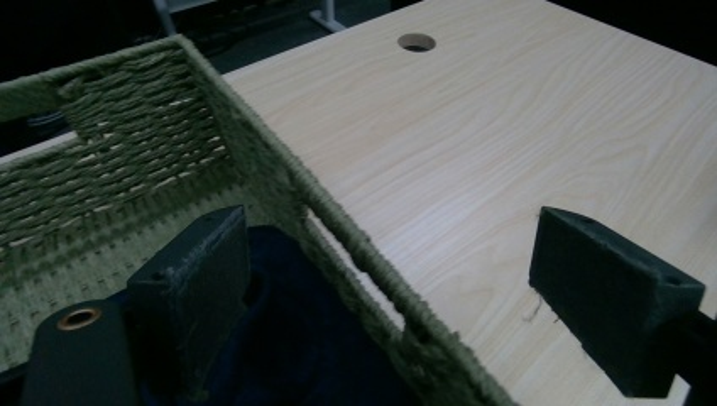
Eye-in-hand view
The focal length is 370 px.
Input: Camera distance of the point at [70, 313] in metres?
Output: ~0.060 m.
Input: Is the point at [352, 126] nearer than 0.3 m to the camera or not?
Output: No.
Input: How far does the dark navy cloth at [313, 337] lie from the point of view of this shot in metres?
Output: ~0.203 m.
